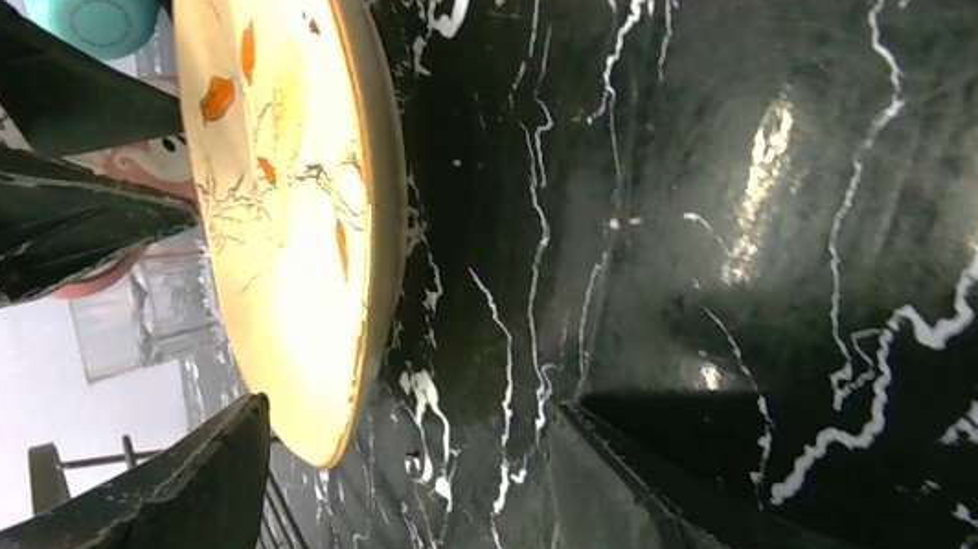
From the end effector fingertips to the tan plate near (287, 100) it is five inches.
